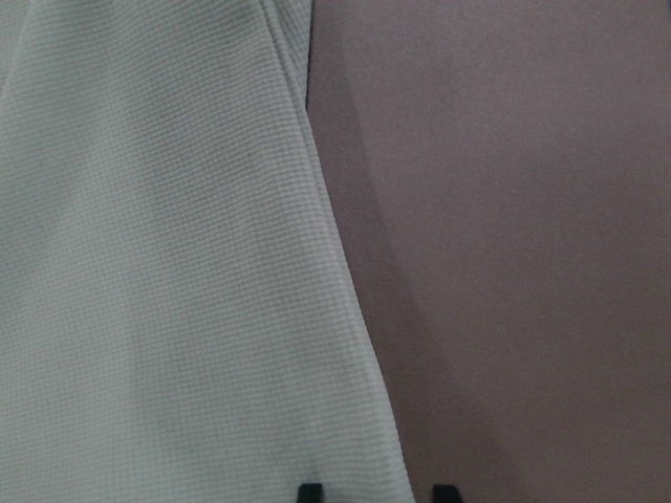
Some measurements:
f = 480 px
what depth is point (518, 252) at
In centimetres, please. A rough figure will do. Around 16 cm.
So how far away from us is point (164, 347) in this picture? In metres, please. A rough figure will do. Its depth is about 0.17 m.
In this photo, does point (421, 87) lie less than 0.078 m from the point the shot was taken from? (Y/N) N.
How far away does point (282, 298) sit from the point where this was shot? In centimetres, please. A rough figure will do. It's about 16 cm away.
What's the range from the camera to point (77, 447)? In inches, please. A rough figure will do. Its depth is about 7 in.
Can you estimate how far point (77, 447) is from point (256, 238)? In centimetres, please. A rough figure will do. Just about 10 cm.
